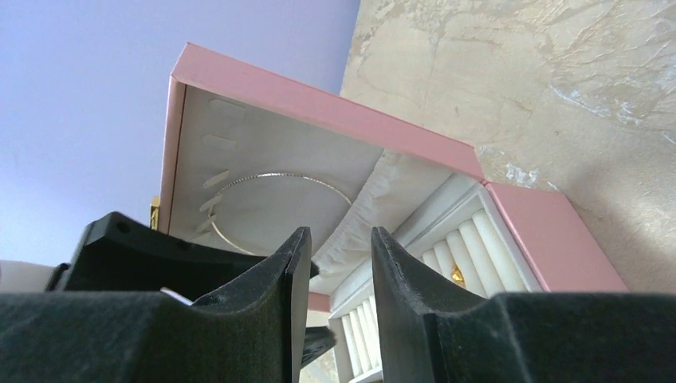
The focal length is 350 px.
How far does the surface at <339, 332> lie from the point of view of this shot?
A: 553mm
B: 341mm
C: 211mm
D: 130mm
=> B
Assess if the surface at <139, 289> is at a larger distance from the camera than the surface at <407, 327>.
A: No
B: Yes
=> B
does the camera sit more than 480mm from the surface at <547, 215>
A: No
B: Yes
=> A
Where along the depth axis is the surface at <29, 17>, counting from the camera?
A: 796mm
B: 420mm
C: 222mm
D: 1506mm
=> B
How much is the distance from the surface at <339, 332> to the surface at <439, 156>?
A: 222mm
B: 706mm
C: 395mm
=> A
